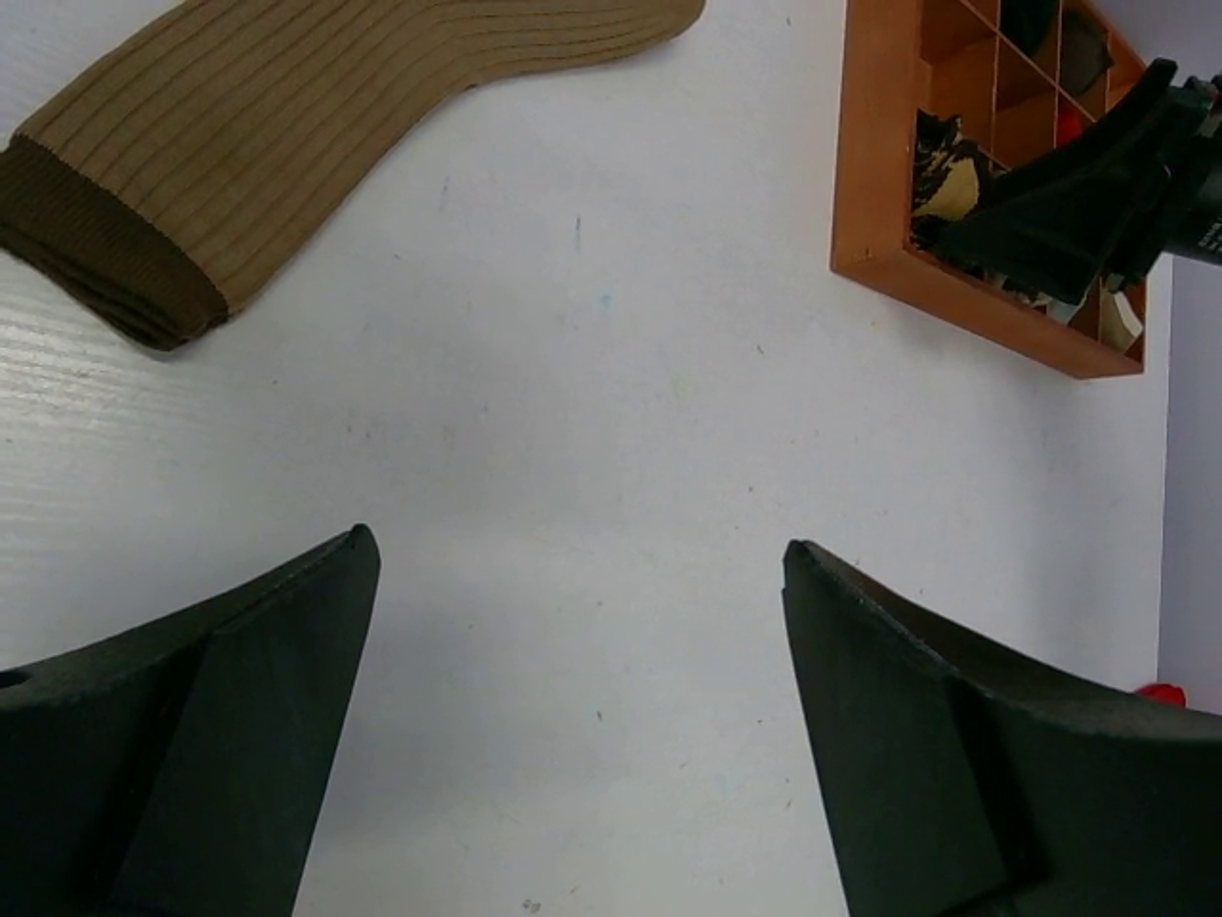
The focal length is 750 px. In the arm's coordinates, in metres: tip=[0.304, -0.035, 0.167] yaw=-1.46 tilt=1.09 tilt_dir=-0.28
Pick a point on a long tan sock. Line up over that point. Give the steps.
Long tan sock: pixel (167, 182)
Where the gripper would land: (341, 534)
Error right in the image ≈ -0.064 m
Error up in the image ≈ 0.112 m
Image right, in the arm's axes = (cos(yaw), sin(yaw)) = (cos(-1.46), sin(-1.46)) = (0.111, -0.994)
Image up, in the arm's axes = (-sin(yaw), cos(yaw)) = (0.994, 0.111)
Move = error right × image right + error up × image up = -0.064 × (0.111, -0.994) + 0.112 × (0.994, 0.111) = (0.104, 0.076) m
New position = tip + move = (0.304, -0.035) + (0.104, 0.076) = (0.408, 0.041) m
Distance to move = √(0.104² + 0.076²) = 0.129 m
Lined up before moving (within 0.02 m)? 0.129 ≥ 0.02, so no
